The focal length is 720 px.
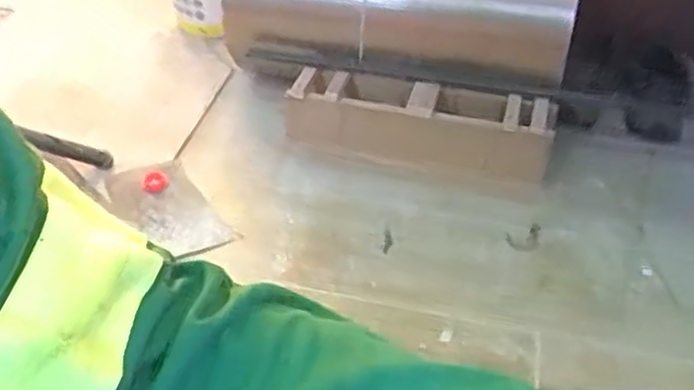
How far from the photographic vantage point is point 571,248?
106.1 cm

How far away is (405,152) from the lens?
1.149m

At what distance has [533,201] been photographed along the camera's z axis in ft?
3.592

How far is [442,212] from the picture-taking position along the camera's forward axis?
1.149 metres

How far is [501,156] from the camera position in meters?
1.088

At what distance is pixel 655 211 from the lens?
3.381 feet

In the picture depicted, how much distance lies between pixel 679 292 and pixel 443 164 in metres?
0.386

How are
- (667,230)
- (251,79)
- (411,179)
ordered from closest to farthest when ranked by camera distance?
(667,230) < (411,179) < (251,79)

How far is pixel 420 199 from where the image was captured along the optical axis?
3.829 feet

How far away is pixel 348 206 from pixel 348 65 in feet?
0.780

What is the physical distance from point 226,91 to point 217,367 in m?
1.147

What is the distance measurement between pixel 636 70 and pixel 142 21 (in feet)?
3.716

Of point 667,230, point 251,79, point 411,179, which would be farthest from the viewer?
point 251,79

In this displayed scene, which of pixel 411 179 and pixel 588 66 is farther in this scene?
pixel 411 179

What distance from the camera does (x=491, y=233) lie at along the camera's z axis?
1084 millimetres

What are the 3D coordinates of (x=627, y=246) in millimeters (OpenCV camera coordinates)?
(408, 75, 1040)

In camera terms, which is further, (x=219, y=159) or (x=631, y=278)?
(x=219, y=159)

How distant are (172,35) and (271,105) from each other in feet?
1.308

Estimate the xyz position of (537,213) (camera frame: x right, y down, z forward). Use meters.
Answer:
(0.289, 0.028, 1.087)

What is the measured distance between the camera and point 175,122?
4.576 ft

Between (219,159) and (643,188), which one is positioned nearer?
(643,188)

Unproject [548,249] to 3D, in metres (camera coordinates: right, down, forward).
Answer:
(0.300, 0.081, 1.065)

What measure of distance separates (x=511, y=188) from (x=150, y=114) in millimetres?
764
